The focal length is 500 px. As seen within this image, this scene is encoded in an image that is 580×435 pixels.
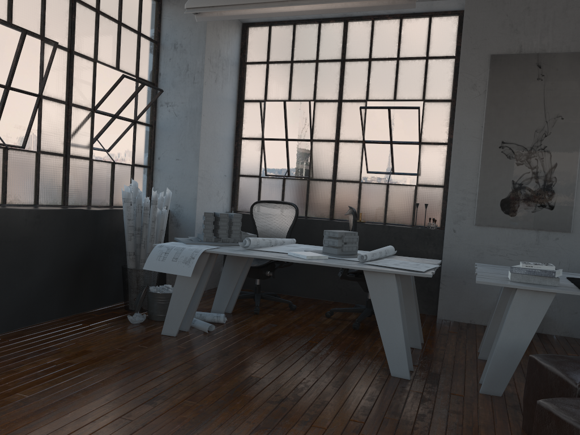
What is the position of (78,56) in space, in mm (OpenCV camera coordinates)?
(-1871, -1544, 4440)

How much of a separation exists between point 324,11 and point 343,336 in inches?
103

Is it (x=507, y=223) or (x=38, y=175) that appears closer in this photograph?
(x=38, y=175)

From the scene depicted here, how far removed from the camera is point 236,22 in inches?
232

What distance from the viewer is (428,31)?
17.4 ft

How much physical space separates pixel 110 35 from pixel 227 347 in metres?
3.20

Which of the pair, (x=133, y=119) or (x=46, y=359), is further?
(x=133, y=119)

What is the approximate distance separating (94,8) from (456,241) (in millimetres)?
4061

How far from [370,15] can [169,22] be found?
219 centimetres

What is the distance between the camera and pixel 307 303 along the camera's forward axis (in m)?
5.42

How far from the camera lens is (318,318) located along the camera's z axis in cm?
475

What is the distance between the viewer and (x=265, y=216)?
534 centimetres

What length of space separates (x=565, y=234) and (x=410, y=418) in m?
2.96

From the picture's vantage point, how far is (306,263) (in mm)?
3391

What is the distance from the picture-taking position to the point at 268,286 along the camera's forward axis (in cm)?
589

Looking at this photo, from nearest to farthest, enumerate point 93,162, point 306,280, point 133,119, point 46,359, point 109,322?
1. point 46,359
2. point 109,322
3. point 93,162
4. point 133,119
5. point 306,280

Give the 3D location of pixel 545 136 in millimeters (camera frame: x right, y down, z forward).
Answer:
(2386, -884, 4686)

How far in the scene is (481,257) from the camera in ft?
16.2

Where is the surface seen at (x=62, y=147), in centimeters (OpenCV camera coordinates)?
(-197, -73, 436)

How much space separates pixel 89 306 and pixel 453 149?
3745 mm

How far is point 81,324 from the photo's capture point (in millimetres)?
3989

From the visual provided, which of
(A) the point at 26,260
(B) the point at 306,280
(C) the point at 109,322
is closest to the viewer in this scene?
(A) the point at 26,260

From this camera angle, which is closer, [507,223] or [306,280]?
[507,223]
